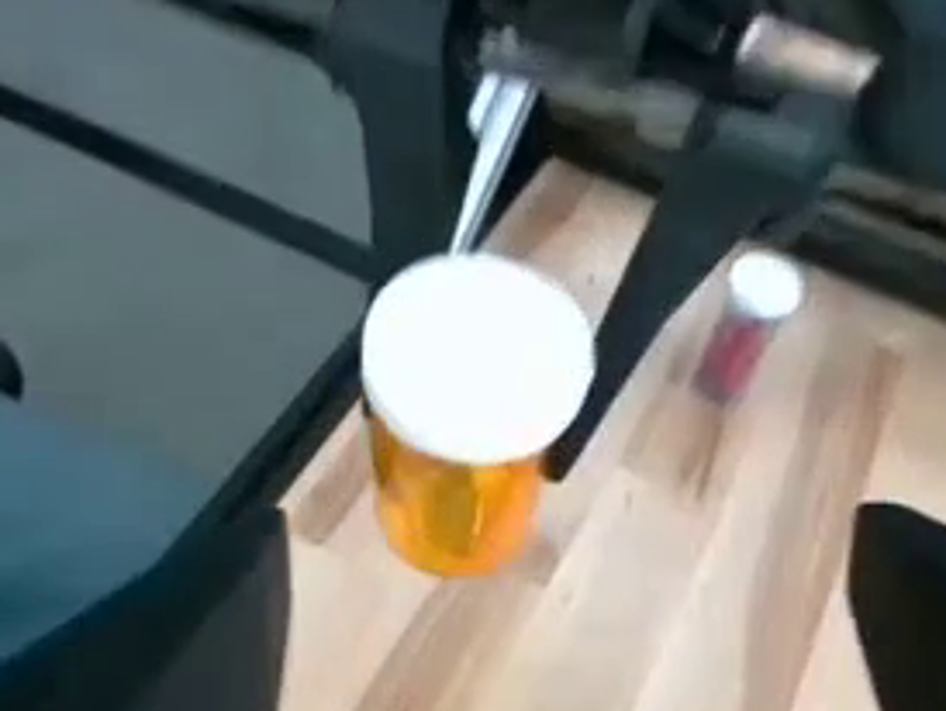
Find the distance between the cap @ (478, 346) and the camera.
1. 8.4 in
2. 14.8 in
1.
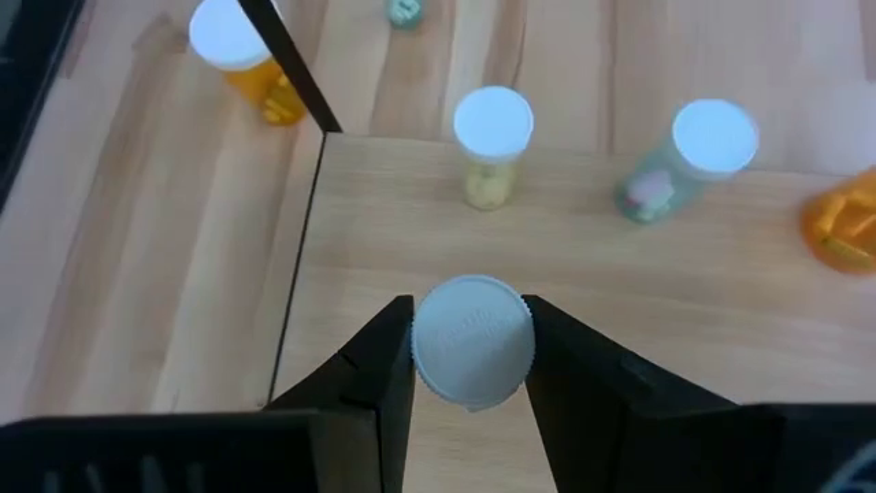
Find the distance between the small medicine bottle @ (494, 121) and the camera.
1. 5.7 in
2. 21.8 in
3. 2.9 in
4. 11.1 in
1.
